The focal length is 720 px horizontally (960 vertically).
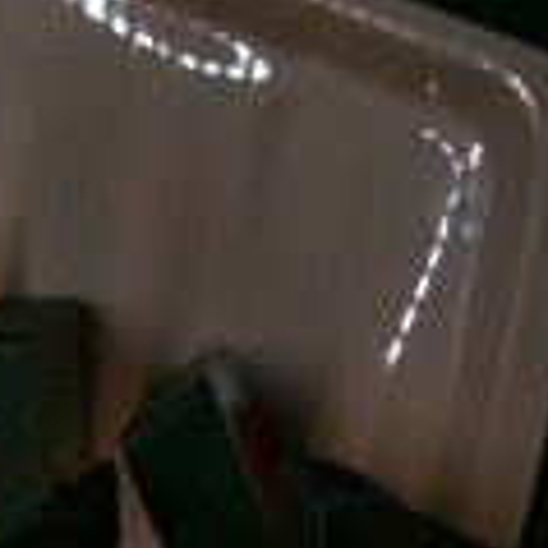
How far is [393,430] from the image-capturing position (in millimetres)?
179

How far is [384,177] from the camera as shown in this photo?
0.178m

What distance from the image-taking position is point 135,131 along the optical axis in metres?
0.178

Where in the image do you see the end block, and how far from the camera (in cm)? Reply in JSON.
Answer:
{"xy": [209, 541], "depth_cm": 14.1}

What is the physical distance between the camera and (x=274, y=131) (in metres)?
0.178

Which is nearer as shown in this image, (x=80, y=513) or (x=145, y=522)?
(x=80, y=513)

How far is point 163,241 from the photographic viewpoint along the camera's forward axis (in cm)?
17.8

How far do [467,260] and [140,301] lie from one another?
0.255 feet

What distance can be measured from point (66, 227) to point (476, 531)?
0.368 ft

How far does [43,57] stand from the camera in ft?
0.582

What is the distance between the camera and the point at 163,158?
0.178 meters

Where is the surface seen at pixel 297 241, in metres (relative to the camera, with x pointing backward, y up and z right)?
(-0.178, 0.005, 0.005)

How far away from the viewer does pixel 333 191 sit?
0.178 metres

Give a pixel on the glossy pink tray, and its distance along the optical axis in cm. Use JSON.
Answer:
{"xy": [255, 135], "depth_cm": 17.8}

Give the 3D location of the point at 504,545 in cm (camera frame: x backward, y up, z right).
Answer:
(-16.9, -4.7, 5.2)

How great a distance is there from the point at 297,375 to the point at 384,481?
2.9 cm
